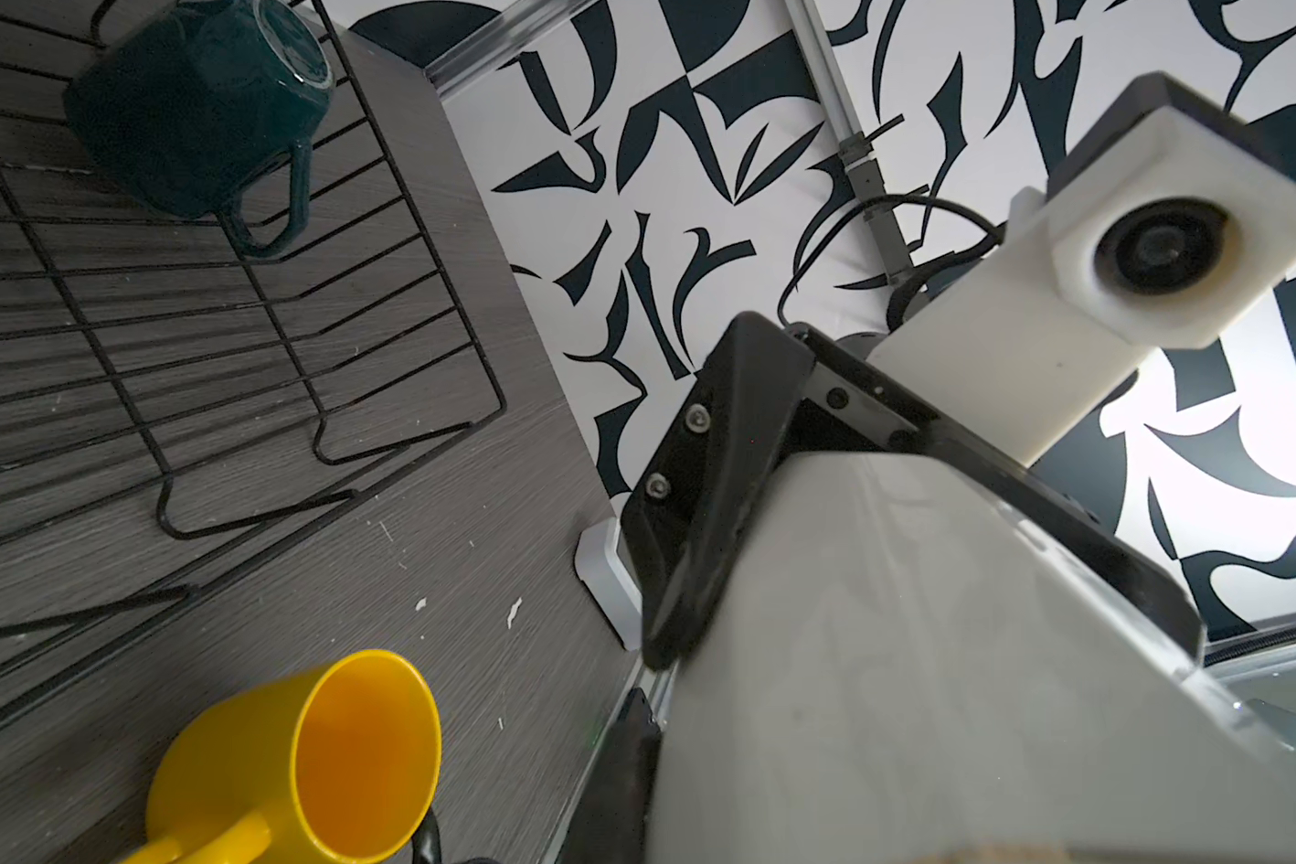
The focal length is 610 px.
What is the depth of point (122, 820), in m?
0.262
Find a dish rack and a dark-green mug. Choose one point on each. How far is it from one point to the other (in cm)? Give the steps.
Dish rack: at (79, 410), depth ~ 29.9 cm
Dark-green mug: at (201, 99), depth ~ 30.9 cm
Offset across the image ~ 15.6 cm
Depth offset = 30.9 - 29.9 = 1.0 cm
Total distance = sqrt(offset across the image**2 + depth offset**2) = sqrt(15.6**2 + 1.0**2) = 15.6 cm
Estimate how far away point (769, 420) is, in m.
0.128
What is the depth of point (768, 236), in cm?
78.8
